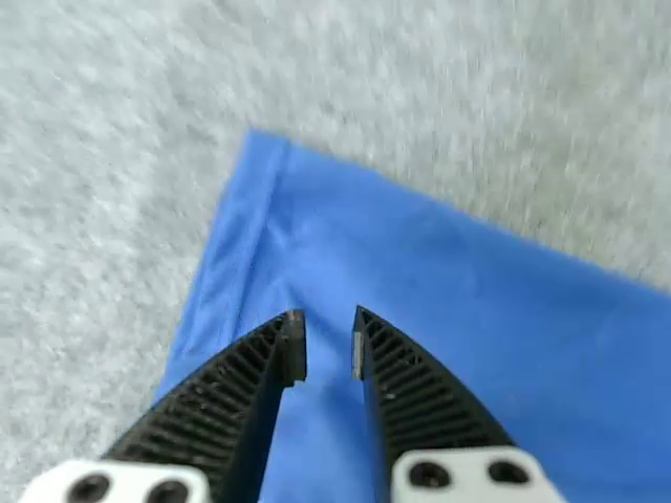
[request] Let me know the depth of the blue cloth near [472, 314].
[reply] 7.7 in
[request] How far into the scene is the spot at [63, 301], counting from the camera?
[reply] 7.6 in
[request] Between the spot at [223, 413] and the spot at [323, 265], what's closest to the camera?
[reply] The spot at [223, 413]
